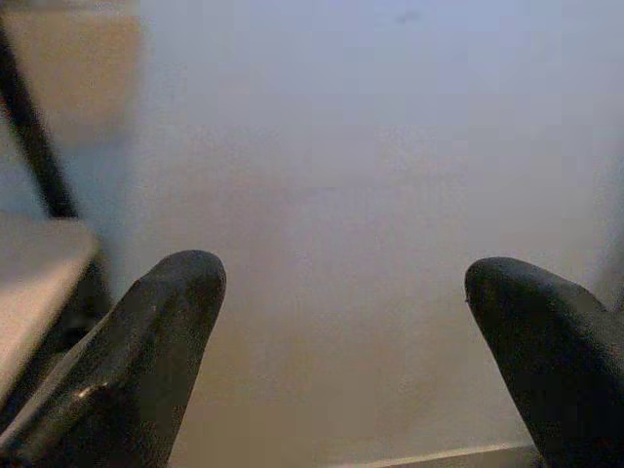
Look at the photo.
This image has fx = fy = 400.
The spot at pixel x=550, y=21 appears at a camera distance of 38.8 cm.
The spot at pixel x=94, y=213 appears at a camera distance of 42.9 cm.
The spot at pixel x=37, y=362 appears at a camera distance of 28.9 cm.
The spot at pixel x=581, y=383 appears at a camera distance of 6.5 cm.
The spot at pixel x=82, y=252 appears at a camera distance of 36.2 cm.
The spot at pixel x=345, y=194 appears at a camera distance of 46.1 cm.
